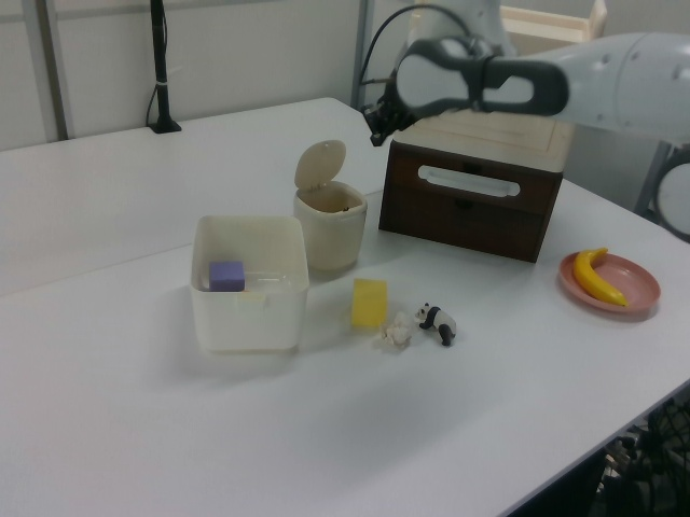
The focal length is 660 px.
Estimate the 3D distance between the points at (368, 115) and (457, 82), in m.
0.288
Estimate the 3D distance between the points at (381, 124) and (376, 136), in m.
0.023
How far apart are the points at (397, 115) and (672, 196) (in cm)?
55.7
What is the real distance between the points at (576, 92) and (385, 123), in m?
0.438
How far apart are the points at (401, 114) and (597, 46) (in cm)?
43.2
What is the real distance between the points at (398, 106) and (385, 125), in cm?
6.8
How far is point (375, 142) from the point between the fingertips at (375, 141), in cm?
1.5
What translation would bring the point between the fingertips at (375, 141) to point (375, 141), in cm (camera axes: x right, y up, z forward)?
-0.1, -0.3, -1.6
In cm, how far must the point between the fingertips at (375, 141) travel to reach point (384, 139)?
2.4
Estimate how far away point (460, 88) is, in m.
0.809
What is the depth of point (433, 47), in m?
0.839
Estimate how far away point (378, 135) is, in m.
1.151
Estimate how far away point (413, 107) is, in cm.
87.7
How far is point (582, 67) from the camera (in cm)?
71.4
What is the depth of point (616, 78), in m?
0.691
